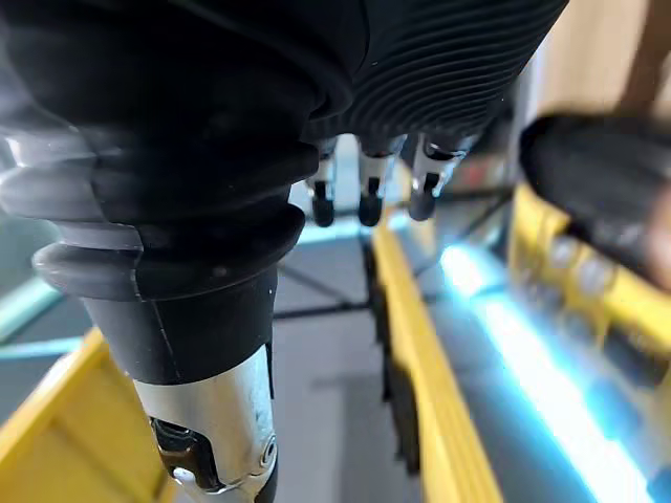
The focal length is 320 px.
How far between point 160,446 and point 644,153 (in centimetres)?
39.0

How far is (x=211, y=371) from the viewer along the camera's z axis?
2.93 inches

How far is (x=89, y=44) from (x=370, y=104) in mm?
70

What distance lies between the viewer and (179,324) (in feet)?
0.218

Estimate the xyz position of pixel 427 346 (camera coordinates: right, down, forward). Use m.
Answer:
(0.181, 0.151, 0.580)

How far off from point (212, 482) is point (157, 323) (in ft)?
0.167

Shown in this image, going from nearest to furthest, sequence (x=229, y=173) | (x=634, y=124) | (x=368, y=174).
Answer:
1. (x=229, y=173)
2. (x=368, y=174)
3. (x=634, y=124)

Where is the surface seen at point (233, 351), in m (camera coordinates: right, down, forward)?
(-0.022, 0.021, 0.075)

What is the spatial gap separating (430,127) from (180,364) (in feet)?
0.335

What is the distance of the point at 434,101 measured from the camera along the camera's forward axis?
9.2cm

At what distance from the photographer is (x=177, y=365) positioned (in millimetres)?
71

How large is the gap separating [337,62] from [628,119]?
358 millimetres

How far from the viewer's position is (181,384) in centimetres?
7.4

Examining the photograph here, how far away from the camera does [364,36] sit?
0.061 metres

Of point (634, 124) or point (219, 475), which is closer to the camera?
point (219, 475)

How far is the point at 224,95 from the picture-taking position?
51 mm

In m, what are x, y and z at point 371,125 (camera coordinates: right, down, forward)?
(0.014, -0.044, 0.101)

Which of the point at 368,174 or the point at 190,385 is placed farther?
the point at 368,174

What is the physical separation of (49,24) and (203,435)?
0.282 ft

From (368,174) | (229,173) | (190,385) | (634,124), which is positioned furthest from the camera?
(634,124)

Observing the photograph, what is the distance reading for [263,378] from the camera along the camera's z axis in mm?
86

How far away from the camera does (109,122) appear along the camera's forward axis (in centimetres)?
4.6

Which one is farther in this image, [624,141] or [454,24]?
[624,141]
